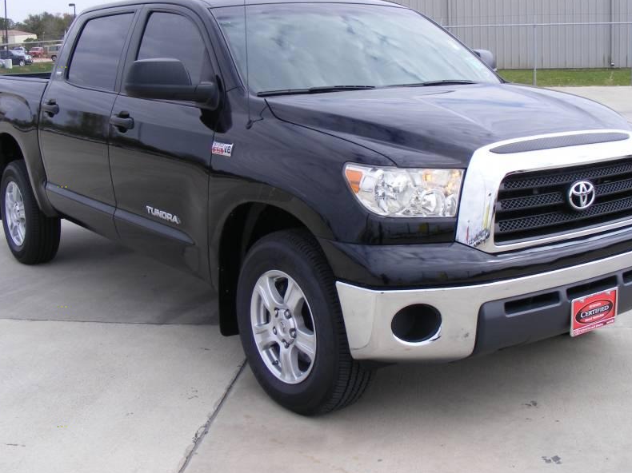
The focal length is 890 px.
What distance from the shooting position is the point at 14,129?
20.4 feet

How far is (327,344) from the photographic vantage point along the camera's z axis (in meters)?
3.56

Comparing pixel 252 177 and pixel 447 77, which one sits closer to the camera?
pixel 252 177

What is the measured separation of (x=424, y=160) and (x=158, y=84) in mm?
1451

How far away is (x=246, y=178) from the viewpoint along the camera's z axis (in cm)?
389

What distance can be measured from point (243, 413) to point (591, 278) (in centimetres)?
159

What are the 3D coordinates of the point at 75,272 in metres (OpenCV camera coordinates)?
(-1.72, 0.26, 6.37)

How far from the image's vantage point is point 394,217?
336 cm

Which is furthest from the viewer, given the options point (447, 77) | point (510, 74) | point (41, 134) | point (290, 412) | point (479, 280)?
point (510, 74)

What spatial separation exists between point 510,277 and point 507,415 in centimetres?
79

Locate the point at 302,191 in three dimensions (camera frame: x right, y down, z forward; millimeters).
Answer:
(-53, -181, 3566)

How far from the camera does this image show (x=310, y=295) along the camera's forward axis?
3584 mm

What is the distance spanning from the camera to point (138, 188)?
15.8 feet

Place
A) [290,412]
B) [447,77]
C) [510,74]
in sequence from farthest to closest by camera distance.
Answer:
1. [510,74]
2. [447,77]
3. [290,412]

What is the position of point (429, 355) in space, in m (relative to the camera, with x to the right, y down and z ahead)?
(0.44, 0.46, 3.45)

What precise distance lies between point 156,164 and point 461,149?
70.8 inches

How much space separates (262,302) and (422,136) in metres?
1.06

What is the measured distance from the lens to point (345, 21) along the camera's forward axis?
482cm

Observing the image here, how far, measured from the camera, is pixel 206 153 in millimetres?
4182

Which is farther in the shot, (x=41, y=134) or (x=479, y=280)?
(x=41, y=134)

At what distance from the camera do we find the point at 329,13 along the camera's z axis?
484 cm

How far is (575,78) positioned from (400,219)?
25.9 meters

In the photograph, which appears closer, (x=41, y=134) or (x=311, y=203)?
(x=311, y=203)
